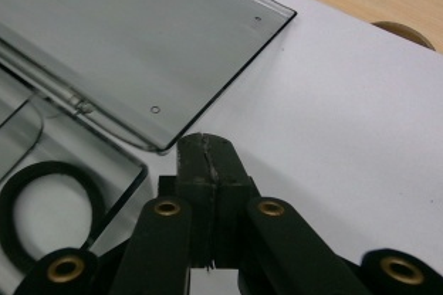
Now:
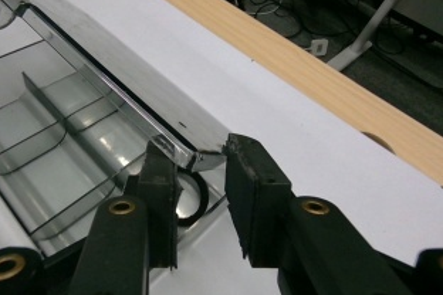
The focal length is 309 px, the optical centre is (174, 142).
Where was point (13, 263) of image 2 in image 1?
on the gripper
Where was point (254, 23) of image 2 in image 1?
out of view
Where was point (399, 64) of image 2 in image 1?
out of view
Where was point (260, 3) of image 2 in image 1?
out of view
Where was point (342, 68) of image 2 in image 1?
out of view
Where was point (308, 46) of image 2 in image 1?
out of view
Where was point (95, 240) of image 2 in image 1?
on the gripper
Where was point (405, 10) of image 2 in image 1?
out of view
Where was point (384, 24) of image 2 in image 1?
out of view
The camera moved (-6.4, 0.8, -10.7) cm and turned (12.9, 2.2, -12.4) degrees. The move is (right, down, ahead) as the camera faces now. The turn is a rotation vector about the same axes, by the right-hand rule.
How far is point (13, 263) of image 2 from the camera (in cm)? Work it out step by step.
Match in image 1: it moves with the camera, so can't triangulate
Depth by eye ≈ 6.0 cm
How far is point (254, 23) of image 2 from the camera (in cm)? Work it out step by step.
Match in image 1: out of view, so can't triangulate
Depth by eye ≈ 40.6 cm
